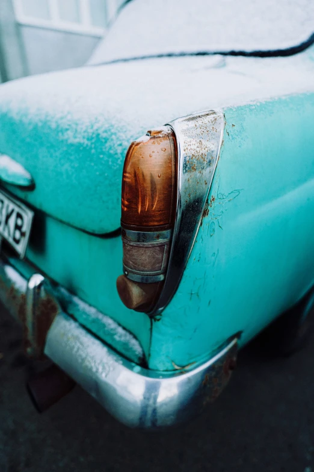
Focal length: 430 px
**Question:** What is the longest measurement of the chrome tail light housing? Answer in a sentence.
**Answer:** The span of the chrome tail light housing along its longest direction is 13.3 in.

**Question:** What is the longest measurement of the orange glass lens at pixel (150, 182)? Answer in a sentence.
**Answer:** The span of the orange glass lens at pixel (150, 182) along its longest direction is 6.3 in.

**Question:** Is the breadth of the orange glass lens at pixel (150, 182) smaller than 6 in?
**Answer:** Yes.

**Question:** Before the grasp: does the chrome tail light housing fit within a 9.6 in grip aperture?
**Answer:** Yes.

